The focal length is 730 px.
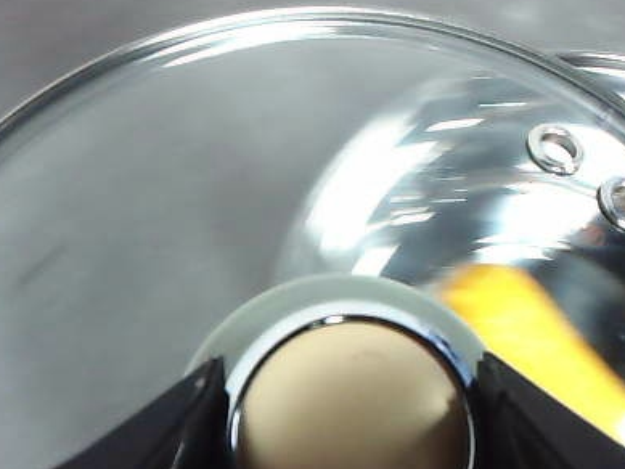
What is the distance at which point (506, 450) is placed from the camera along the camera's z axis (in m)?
0.10

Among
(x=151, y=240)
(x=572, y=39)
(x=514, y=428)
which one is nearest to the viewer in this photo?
(x=514, y=428)

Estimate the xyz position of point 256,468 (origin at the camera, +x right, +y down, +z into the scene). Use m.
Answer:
(-0.008, 0.034, 0.108)

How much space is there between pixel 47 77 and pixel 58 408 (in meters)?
0.20

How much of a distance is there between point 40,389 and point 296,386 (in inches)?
12.78

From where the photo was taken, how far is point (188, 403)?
0.361ft

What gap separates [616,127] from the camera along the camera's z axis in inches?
7.54

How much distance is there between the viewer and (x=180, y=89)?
0.42 metres

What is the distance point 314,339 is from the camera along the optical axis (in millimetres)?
114

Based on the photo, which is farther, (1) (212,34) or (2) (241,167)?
(2) (241,167)

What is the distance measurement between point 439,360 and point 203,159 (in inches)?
13.10

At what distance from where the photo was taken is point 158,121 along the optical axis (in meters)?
0.42

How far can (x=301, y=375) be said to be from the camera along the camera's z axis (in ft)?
0.37

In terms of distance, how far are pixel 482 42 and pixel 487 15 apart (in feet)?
0.95

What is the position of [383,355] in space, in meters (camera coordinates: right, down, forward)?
(0.011, 0.019, 0.113)

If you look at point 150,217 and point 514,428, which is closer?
point 514,428

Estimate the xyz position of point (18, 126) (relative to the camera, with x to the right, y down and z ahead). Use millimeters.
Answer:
(-71, -26, 183)

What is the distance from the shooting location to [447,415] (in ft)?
0.36

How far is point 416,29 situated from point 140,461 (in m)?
0.15

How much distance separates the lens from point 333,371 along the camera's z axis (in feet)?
0.37

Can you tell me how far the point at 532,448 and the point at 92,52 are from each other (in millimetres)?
429

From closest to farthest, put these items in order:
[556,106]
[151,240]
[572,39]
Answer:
1. [556,106]
2. [151,240]
3. [572,39]

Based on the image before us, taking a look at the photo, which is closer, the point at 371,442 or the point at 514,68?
the point at 371,442
